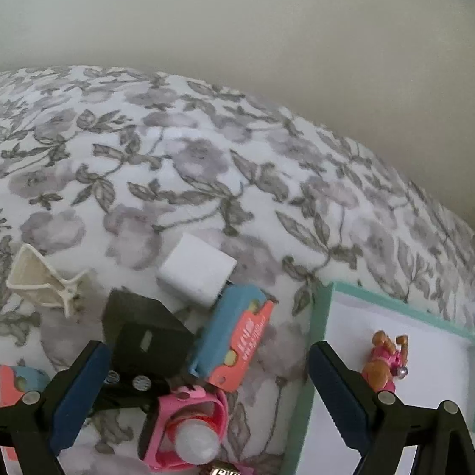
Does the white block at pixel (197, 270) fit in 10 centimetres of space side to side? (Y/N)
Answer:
Y
